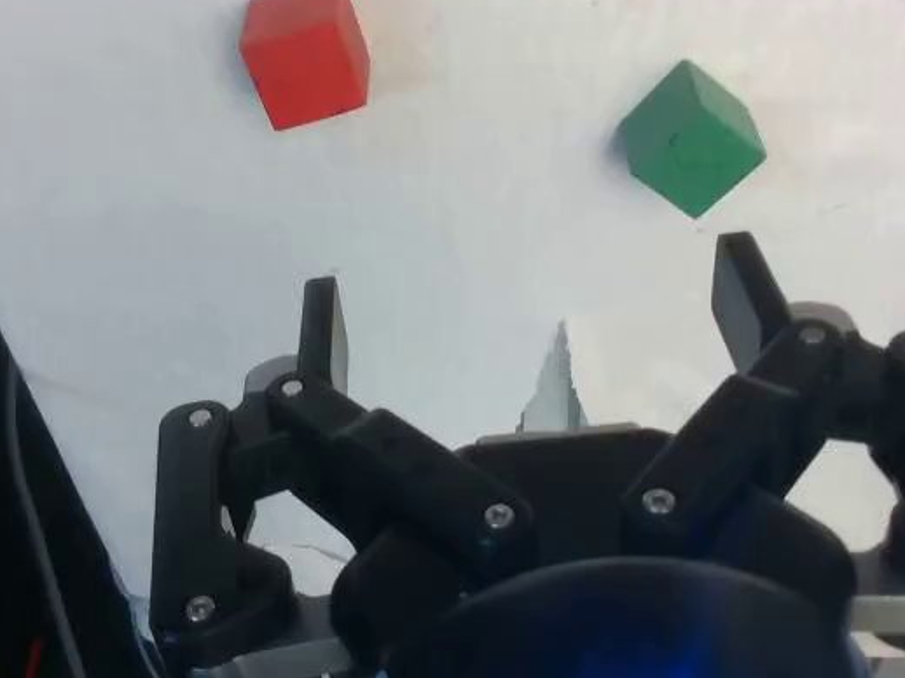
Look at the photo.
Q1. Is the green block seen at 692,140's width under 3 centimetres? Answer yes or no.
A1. no

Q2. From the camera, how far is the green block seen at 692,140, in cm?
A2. 53.2 centimetres

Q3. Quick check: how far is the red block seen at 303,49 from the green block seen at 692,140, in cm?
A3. 19.7 centimetres

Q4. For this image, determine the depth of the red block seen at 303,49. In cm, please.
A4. 50.5 centimetres

